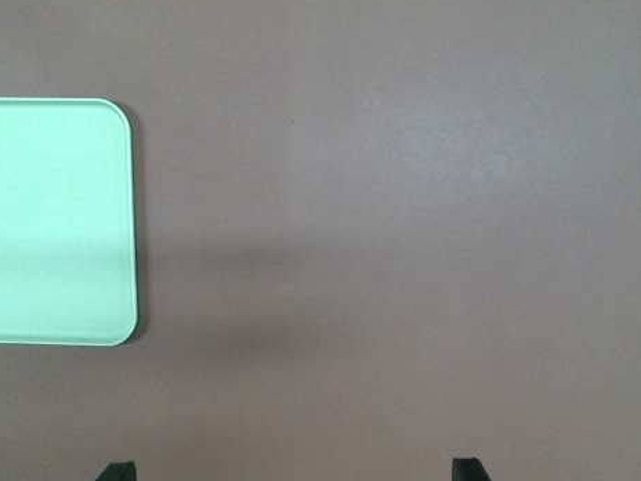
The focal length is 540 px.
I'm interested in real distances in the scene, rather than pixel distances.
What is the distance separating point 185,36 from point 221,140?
0.111m

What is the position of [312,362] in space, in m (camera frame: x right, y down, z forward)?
(-0.008, 0.136, 0.589)

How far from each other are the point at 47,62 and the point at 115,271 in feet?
0.753

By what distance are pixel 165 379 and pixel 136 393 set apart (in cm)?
3.9

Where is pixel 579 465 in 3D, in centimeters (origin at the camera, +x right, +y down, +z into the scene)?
(29.3, 25.4, 58.2)

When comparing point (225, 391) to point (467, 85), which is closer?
point (467, 85)

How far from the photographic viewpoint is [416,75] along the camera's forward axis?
55.6cm

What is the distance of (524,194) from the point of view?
0.560m

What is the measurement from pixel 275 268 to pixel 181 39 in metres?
0.257

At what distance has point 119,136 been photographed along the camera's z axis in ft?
1.881

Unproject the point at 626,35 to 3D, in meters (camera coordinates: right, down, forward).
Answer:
(0.308, -0.206, 0.540)

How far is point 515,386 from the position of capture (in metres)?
0.578

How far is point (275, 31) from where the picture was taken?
56.0cm

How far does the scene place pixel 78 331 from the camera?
59.7 cm

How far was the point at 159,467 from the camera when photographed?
0.611 metres

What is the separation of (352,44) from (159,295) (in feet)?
1.105

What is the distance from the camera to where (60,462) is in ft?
2.028

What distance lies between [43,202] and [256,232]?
23.3 centimetres

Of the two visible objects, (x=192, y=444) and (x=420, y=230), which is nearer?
(x=420, y=230)

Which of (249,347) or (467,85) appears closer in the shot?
(467,85)

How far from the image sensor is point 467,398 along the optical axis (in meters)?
0.583
